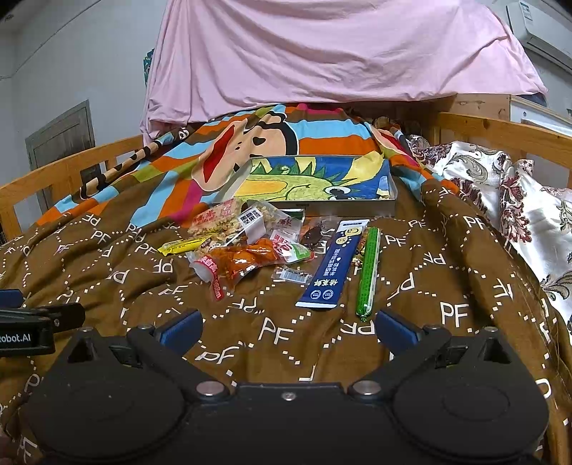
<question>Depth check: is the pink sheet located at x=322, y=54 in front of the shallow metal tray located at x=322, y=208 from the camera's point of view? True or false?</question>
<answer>False</answer>
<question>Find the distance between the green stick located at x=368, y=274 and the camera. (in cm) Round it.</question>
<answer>28 cm</answer>
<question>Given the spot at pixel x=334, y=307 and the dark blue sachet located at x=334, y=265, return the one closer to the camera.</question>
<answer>The spot at pixel x=334, y=307</answer>
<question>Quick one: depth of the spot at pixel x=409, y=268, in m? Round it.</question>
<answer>0.28 m</answer>
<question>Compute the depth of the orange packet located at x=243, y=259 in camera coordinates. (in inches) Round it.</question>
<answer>13 in</answer>
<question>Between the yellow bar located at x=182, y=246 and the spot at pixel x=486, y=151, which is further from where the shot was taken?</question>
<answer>The spot at pixel x=486, y=151</answer>
